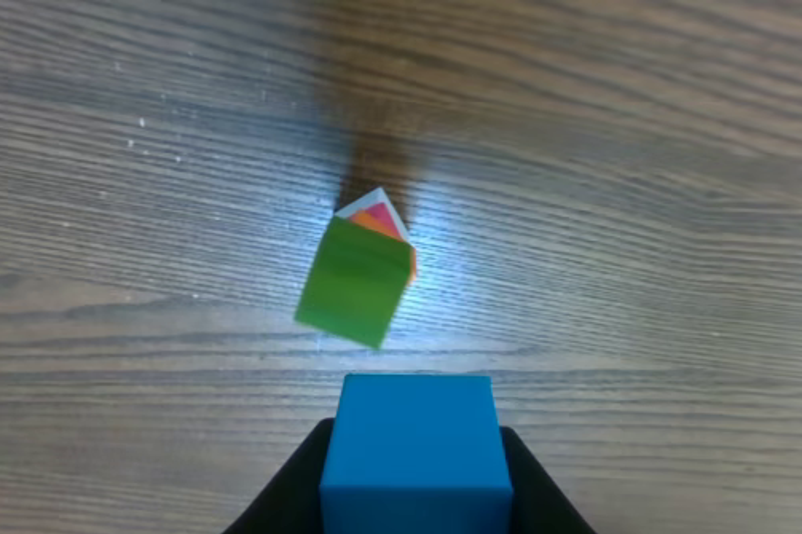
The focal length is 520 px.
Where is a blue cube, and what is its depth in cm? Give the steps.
Location: (413, 483)
Edge pixels: (324, 474), (507, 474)
Size in pixels = 507 - 324 = 183 px
True size ~ 2.7 cm
Distance from the camera = focal length * true size / size in pixels = 520 * 2.7 / 183 = 7.7 cm
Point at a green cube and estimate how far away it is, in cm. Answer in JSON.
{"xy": [343, 311], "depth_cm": 17.4}
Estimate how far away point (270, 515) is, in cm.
6.8
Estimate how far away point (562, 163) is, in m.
0.234
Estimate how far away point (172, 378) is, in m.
0.271
